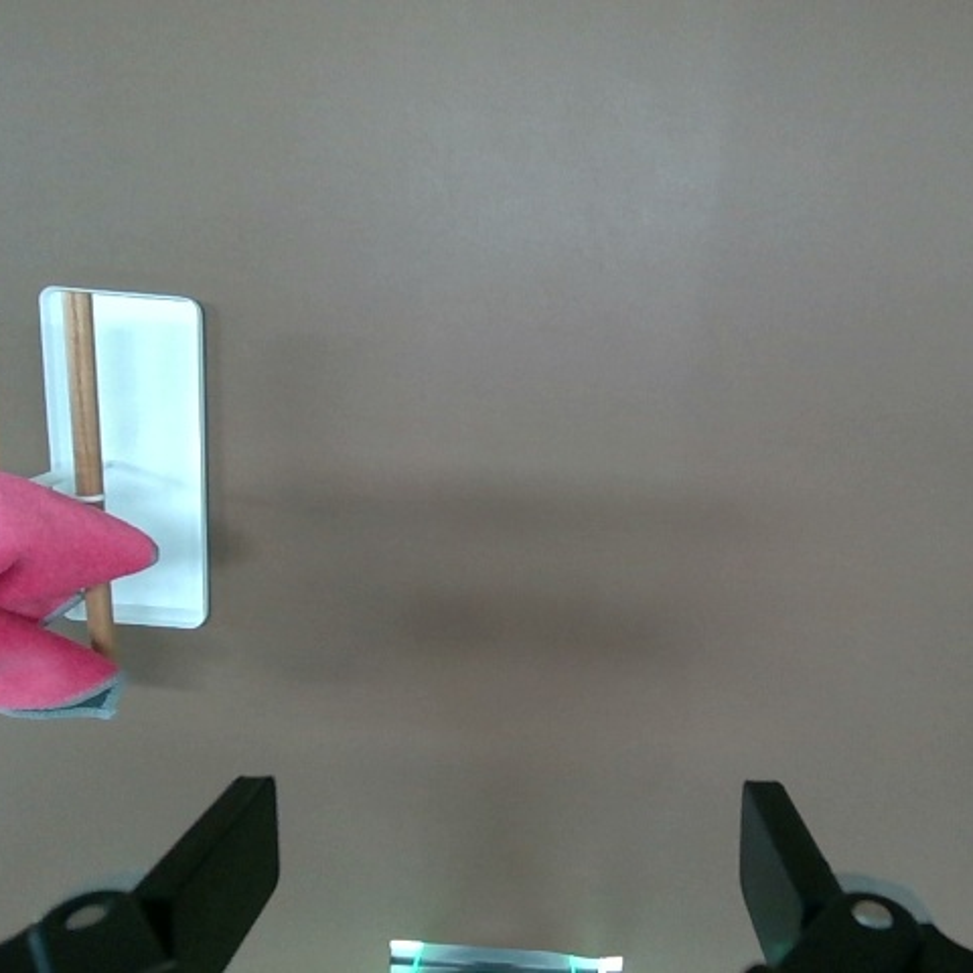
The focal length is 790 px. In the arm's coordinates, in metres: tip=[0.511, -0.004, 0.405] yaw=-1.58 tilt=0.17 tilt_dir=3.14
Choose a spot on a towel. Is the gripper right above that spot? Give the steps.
Towel: pixel (5, 548)
Where the gripper would land: (548, 436)
Offset right in the picture ≈ -0.280 m
Offset up in the picture ≈ -0.023 m
Picture right, in the arm's axes = (cos(yaw), sin(yaw)) = (cos(-1.58), sin(-1.58)) = (-0.009, -1.000)
Picture up, in the arm's axes = (-sin(yaw), cos(yaw)) = (1.000, -0.009)
Move = offset right · picture right + offset up · picture up = -0.280 · (-0.009, -1.000) + (-0.023) · (1.000, -0.009) = (-0.020, 0.280) m
Goal = tip + move = (0.511, -0.004) + (-0.020, 0.280) = (0.491, 0.276) m
Length of the move = √((-0.020)² + 0.280²) = 0.281 m
Lined up (within 0.02 m)? 0.281 ≥ 0.02, so no
